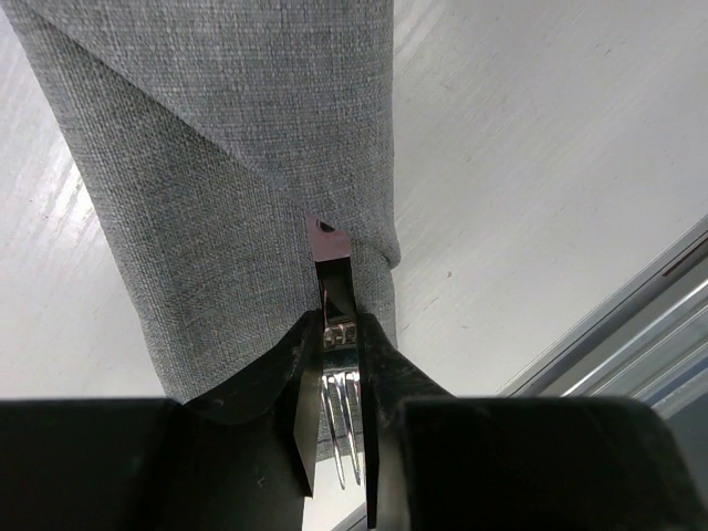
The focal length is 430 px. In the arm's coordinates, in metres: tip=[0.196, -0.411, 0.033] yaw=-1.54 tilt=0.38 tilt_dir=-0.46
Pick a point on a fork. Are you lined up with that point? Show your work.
Fork: at (331, 271)
Spot straight below the gripper: (338, 313)
Gap right in the image ≈ -0.001 m
Gap up in the image ≈ 0.017 m
Image right, in the arm's axes = (cos(yaw), sin(yaw)) = (cos(-1.54), sin(-1.54)) = (0.031, -1.000)
Image up, in the arm's axes = (-sin(yaw), cos(yaw)) = (1.000, 0.031)
Move = gap right · image right + gap up · image up = -0.001 · (0.031, -1.000) + 0.017 · (1.000, 0.031) = (0.017, 0.002) m
Goal = tip + move = (0.196, -0.411) + (0.017, 0.002) = (0.213, -0.409) m
Distance to move = √(0.017² + 0.002²) = 0.017 m
Lined up (within 0.02 m)? 0.017 < 0.02, so yes
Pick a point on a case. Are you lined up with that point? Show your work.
Case: at (221, 166)
Spot straight below the gripper: (338, 313)
Gap right in the image ≈ -0.030 m
Gap up in the image ≈ 0.054 m
Image right, in the arm's axes = (cos(yaw), sin(yaw)) = (cos(-1.54), sin(-1.54)) = (0.031, -1.000)
Image up, in the arm's axes = (-sin(yaw), cos(yaw)) = (1.000, 0.031)
Move = gap right · image right + gap up · image up = -0.030 · (0.031, -1.000) + 0.054 · (1.000, 0.031) = (0.053, 0.032) m
Goal = tip + move = (0.196, -0.411) + (0.053, 0.032) = (0.249, -0.379) m
Distance to move = √(0.053² + 0.032²) = 0.062 m
Lined up (within 0.02 m)? 0.062 ≥ 0.02, so no
